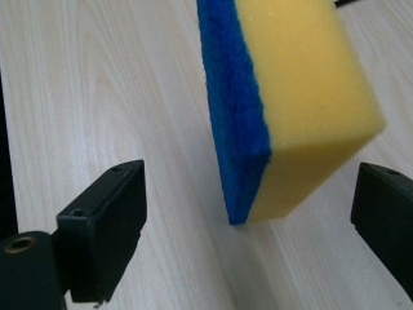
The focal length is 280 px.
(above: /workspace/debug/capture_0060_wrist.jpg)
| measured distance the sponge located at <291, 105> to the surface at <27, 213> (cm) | 17.6 |
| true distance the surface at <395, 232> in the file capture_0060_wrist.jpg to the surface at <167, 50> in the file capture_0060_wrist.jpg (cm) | 18.6 |
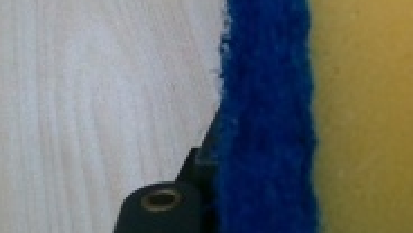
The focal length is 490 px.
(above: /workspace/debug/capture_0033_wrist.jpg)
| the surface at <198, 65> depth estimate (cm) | 17.0 |
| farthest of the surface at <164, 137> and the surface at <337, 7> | surface at <164, 137> |
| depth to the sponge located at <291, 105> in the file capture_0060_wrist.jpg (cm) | 6.1 |
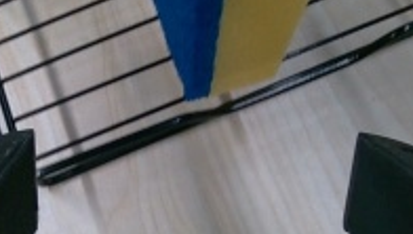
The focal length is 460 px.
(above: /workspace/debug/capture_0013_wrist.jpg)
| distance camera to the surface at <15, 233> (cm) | 8.2 |
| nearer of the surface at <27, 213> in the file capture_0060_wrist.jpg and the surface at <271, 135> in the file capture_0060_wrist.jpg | surface at <271, 135> in the file capture_0060_wrist.jpg |
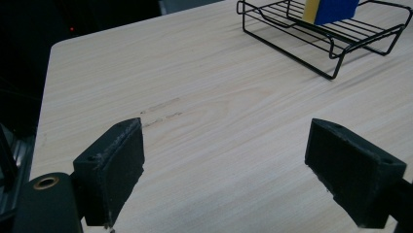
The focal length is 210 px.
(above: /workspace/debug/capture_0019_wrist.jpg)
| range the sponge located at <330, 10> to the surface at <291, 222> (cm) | 30.4 |
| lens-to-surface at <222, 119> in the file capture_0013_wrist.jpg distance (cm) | 20.3 |
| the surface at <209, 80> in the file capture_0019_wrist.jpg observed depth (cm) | 29.6 |
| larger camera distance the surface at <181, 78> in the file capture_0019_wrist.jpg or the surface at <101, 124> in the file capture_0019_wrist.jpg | surface at <181, 78> in the file capture_0019_wrist.jpg |
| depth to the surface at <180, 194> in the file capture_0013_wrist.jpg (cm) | 19.2 |
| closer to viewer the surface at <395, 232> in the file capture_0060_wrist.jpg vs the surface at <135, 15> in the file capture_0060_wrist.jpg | surface at <395, 232> in the file capture_0060_wrist.jpg |
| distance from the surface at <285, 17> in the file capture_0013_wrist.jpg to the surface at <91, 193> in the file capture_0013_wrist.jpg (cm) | 11.1 |
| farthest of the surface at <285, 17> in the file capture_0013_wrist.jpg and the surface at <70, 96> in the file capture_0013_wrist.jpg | surface at <70, 96> in the file capture_0013_wrist.jpg |
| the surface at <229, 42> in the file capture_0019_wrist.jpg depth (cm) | 37.0 |
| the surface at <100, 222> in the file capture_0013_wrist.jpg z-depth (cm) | 18.7 |
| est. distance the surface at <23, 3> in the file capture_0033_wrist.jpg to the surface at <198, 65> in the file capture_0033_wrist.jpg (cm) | 7.2 |
